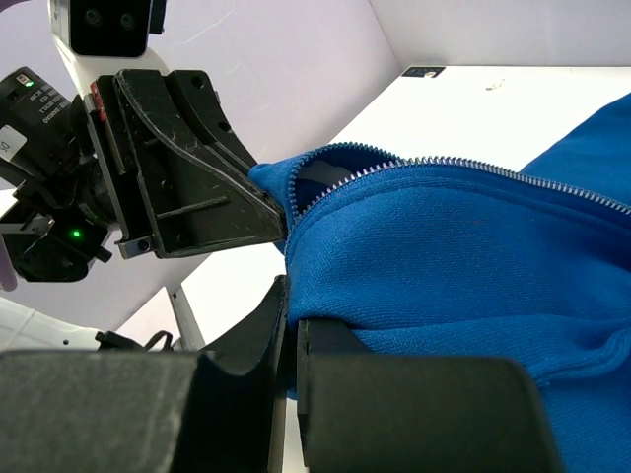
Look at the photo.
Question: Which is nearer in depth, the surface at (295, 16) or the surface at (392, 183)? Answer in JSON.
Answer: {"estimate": "surface at (392, 183)"}

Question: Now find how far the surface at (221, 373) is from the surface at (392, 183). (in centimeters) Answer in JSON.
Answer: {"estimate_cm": 10}

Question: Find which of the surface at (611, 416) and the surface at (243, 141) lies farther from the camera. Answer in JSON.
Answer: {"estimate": "surface at (243, 141)"}

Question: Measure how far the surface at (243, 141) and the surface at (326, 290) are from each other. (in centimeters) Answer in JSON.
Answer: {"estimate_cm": 75}

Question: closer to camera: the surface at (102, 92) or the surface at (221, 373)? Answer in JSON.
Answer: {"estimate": "surface at (221, 373)"}

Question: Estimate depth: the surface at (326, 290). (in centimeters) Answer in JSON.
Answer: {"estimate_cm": 11}

